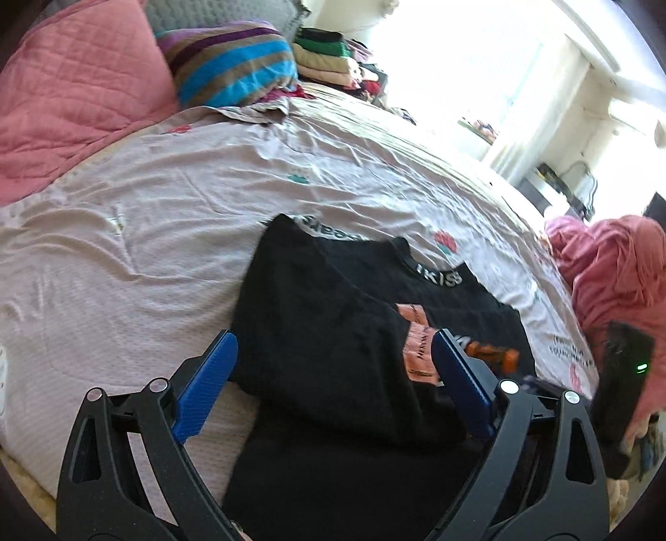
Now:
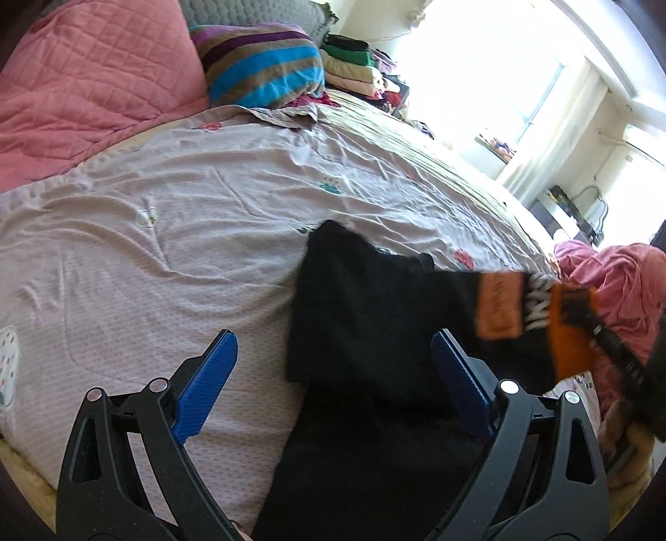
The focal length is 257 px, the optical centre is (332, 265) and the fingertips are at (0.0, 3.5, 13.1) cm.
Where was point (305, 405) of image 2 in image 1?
[267, 397]
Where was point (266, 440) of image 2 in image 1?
[227, 436]
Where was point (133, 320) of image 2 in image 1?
[103, 324]
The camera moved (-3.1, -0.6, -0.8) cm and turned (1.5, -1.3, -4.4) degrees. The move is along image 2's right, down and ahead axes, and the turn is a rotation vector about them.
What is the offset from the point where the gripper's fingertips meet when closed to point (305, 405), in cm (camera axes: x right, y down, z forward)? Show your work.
In image 1: (267, 397)
Lens distortion: too large to triangulate
Depth ~ 16.6 cm
Right of the camera ~ -2.0 cm
Down from the camera ~ 10.1 cm
Offset = (right, down, depth) - fingertips = (-2.0, 10.1, 16.6) - (0.0, 3.5, 13.1) = (-2.0, 6.6, 3.5) cm
Is that point where the fingertips would close? no
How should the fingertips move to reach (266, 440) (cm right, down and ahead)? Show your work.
In image 1: (227, 436)
Lens distortion: too large to triangulate
Depth ~ 14.0 cm
Right of the camera ~ -4.5 cm
Down from the camera ~ 11.8 cm
Offset = (right, down, depth) - fingertips = (-4.5, 11.8, 14.0) - (0.0, 3.5, 13.1) = (-4.5, 8.3, 0.9) cm
Is that point where the fingertips would close? no
